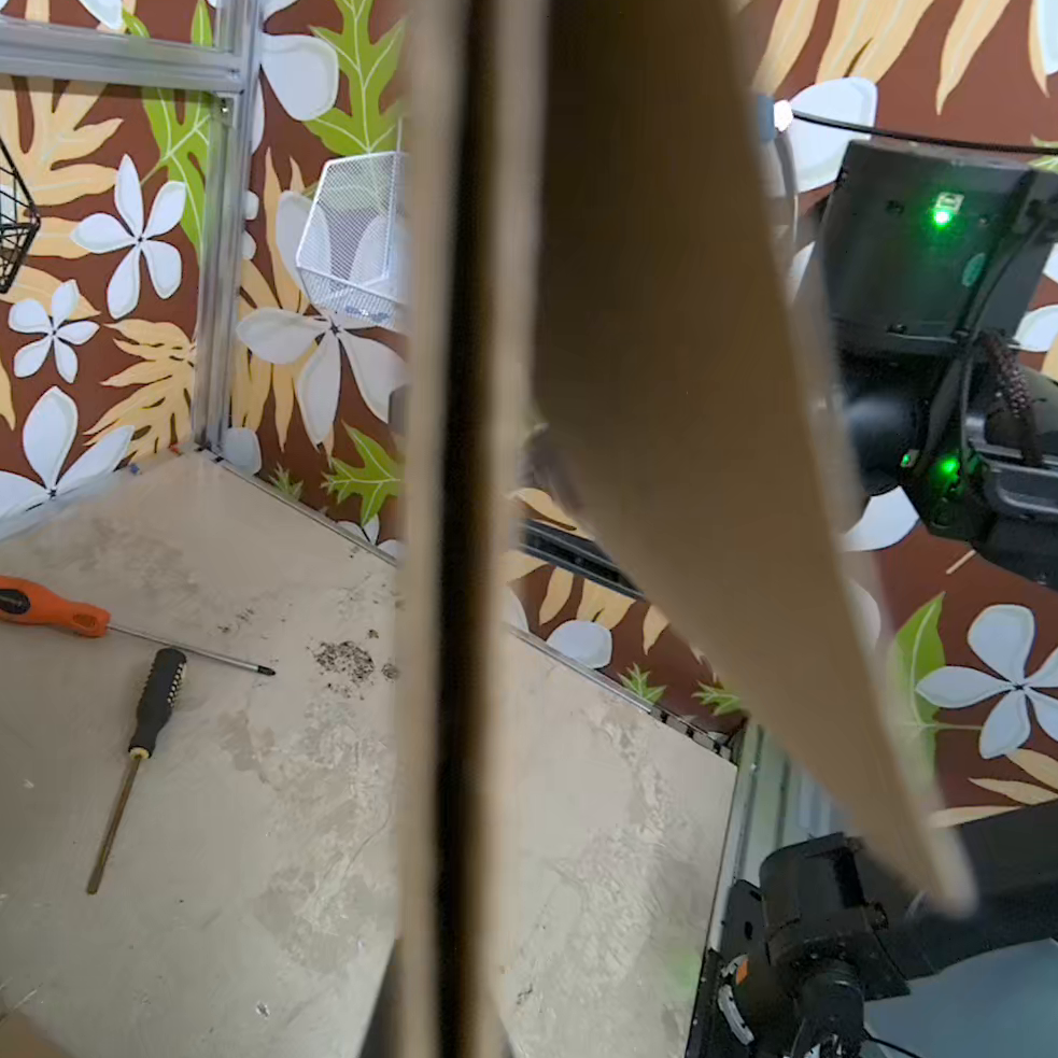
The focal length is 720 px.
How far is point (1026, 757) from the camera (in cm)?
65.0
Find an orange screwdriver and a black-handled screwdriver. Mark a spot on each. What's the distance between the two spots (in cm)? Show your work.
Orange screwdriver: pixel (20, 602), depth ≈ 60.6 cm
Black-handled screwdriver: pixel (164, 678), depth ≈ 58.4 cm
Difference across the image ≈ 14.0 cm
Depth difference = 60.6 - 58.4 = 2.2 cm
Total distance = √(difference across the image² + depth difference²) = √(14.0² + 2.2²) = 14.2 cm
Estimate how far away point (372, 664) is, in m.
0.694
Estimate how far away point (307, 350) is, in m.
0.854
